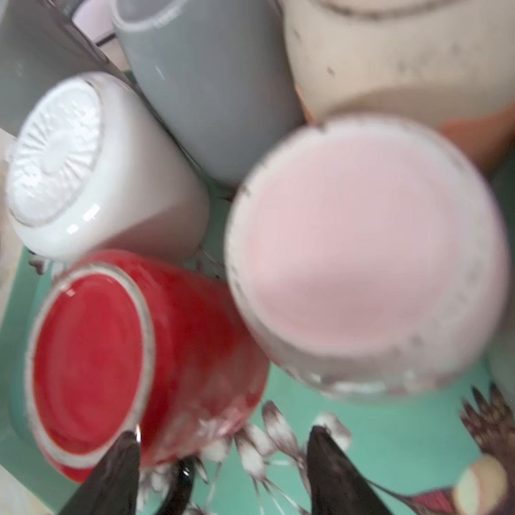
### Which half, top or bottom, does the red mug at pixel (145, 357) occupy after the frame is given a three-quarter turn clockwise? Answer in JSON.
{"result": "bottom"}

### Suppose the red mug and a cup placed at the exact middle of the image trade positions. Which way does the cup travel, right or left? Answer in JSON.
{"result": "left"}

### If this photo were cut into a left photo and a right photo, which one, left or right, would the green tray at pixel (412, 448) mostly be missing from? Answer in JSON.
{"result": "left"}

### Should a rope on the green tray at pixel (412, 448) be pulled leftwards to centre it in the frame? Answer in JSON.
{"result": "yes"}

